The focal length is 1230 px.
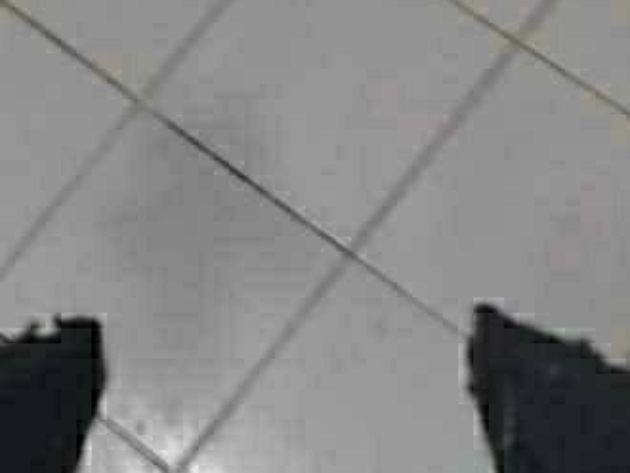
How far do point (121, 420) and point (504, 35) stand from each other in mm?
523

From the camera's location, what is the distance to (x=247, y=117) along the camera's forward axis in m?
1.214

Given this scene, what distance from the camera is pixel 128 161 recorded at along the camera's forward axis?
121.4 centimetres

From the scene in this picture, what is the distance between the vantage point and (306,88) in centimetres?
121.6

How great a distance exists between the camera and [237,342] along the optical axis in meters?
1.160

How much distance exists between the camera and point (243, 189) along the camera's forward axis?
3.926 feet

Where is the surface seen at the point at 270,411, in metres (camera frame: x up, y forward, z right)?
(-0.162, 1.142, -0.041)

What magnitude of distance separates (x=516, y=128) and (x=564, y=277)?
0.500ft

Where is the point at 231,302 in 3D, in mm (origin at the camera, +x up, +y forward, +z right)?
(-62, 1169, -78)

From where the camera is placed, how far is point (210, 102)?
4.007 feet

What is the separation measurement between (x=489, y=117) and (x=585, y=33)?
0.126 metres

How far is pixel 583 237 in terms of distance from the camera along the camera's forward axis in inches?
45.56

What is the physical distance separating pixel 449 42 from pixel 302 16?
148mm

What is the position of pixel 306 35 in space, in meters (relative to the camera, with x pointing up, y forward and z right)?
(0.199, 1.229, -0.008)

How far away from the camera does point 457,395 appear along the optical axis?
1.132 metres

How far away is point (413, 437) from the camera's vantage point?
112.4cm

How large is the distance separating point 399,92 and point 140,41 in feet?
0.873

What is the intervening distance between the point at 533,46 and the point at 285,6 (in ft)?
0.814
